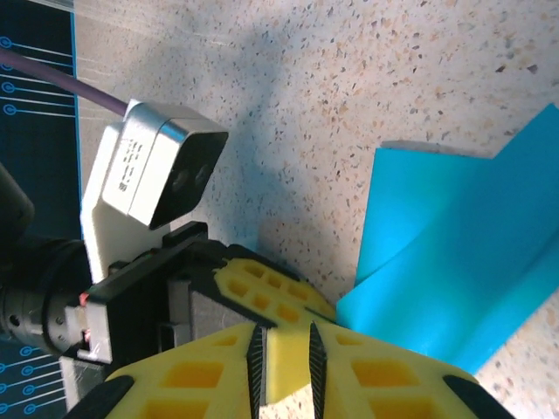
Query: What's the depth to point <479, 309>?
Result: The z-distance from the camera to point <479, 309> is 10.9 centimetres.
Query: Verify: point <164, 60> has smaller depth from the camera than point <155, 333>.
Result: no
Query: How far off is point <93, 62> from whoever took this picture?
Result: Measured from the camera, point <93, 62> is 48.9 centimetres away.
